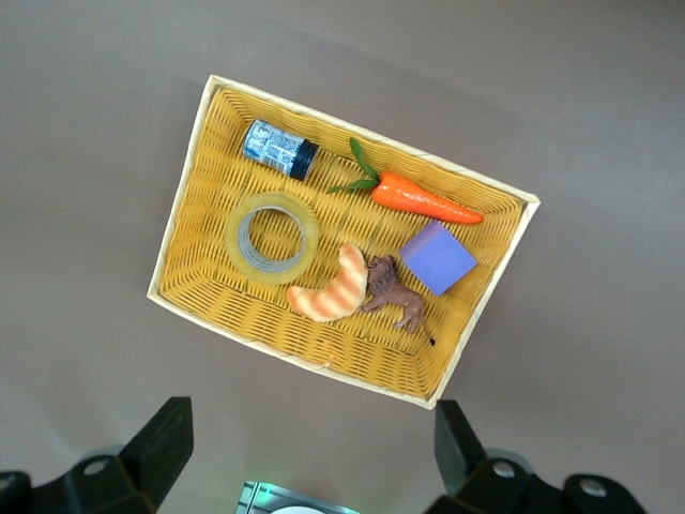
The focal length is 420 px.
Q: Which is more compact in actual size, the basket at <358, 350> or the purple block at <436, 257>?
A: The purple block
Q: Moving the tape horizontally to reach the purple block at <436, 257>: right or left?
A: Right
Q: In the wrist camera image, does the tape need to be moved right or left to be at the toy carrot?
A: Right
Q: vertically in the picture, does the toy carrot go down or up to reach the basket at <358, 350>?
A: Down
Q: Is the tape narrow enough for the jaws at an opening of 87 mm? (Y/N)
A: N
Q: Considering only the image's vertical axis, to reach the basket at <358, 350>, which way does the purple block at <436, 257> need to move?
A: Down
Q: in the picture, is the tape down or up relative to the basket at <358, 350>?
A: Up
